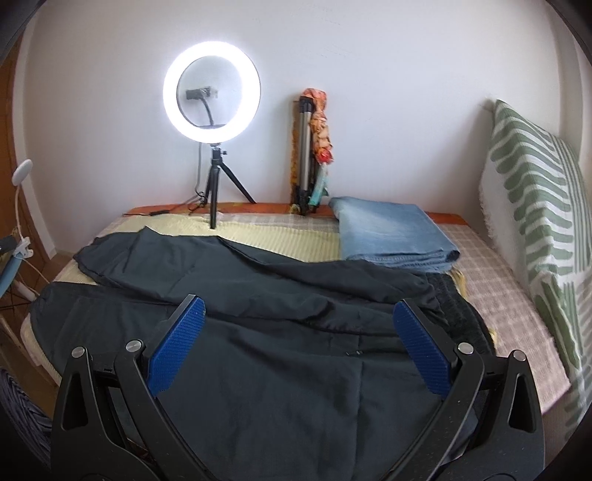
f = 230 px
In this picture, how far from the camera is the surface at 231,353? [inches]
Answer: 9.8 inches
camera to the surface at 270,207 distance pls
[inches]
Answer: 25.7 inches
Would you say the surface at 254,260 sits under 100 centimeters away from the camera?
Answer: yes
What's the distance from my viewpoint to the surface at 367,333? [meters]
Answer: 0.261 meters
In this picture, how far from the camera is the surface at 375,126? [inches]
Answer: 21.0 inches
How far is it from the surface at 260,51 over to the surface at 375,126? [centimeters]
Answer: 36.6 centimeters
